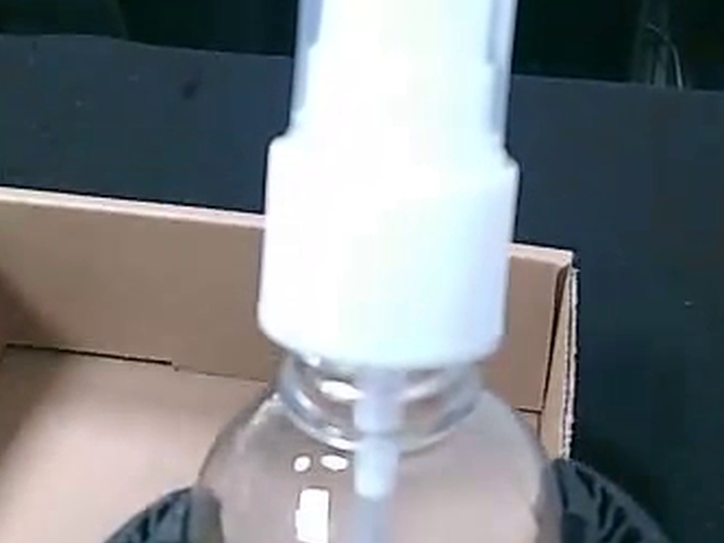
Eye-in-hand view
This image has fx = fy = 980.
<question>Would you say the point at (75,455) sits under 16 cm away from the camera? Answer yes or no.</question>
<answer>no</answer>
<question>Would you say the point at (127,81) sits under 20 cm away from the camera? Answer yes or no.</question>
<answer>no</answer>
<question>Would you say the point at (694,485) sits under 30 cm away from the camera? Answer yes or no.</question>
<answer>yes</answer>
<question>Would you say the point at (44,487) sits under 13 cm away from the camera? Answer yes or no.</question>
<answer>no</answer>
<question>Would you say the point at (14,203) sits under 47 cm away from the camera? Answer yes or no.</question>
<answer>yes</answer>
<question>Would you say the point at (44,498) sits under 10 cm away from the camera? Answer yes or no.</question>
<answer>no</answer>
